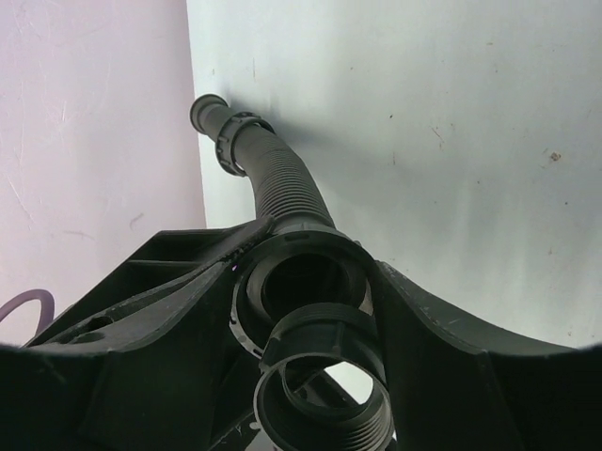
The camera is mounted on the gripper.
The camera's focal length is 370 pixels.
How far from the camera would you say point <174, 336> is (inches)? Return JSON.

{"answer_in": 3.4}

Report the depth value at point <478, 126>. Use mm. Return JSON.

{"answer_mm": 203}

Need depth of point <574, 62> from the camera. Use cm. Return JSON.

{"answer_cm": 16.1}

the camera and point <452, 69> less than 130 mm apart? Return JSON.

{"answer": false}

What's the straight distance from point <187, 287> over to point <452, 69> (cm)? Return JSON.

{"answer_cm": 19.3}

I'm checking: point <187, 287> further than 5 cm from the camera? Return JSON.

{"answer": true}

